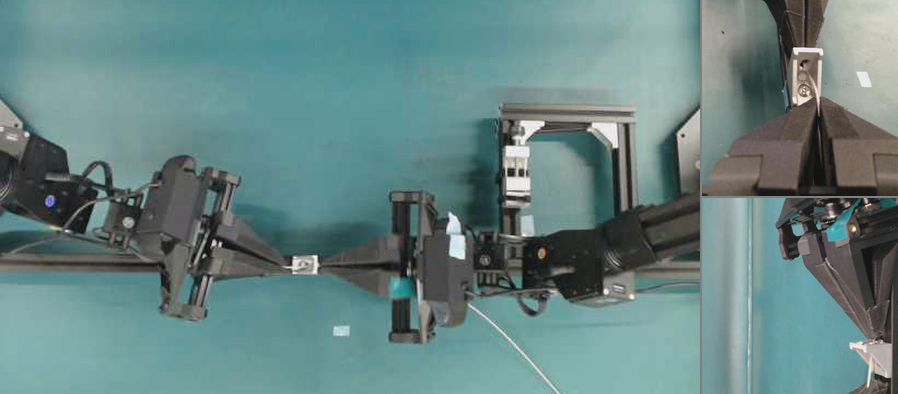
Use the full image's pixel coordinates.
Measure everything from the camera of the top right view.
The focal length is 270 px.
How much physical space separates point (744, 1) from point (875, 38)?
14.2cm

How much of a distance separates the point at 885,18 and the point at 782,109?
0.585 feet

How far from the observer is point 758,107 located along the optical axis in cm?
21.1

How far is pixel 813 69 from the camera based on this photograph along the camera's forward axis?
0.175m

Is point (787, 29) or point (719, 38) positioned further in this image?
point (719, 38)

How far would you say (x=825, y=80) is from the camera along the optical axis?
9.40 inches

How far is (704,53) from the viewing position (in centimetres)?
23.2

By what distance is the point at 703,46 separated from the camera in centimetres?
23.6

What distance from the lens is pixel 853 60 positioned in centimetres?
26.0

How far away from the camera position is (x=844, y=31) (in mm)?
282

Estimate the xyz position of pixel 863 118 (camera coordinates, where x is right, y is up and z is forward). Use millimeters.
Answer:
(53, -17, 223)

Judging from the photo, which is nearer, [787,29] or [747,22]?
[787,29]

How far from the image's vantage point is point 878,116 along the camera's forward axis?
0.454ft

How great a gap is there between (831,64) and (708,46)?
0.111m

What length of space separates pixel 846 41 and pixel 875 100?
0.241ft

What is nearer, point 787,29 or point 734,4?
point 787,29

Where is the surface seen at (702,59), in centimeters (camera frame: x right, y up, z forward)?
(-8.2, 3.2, 22.8)
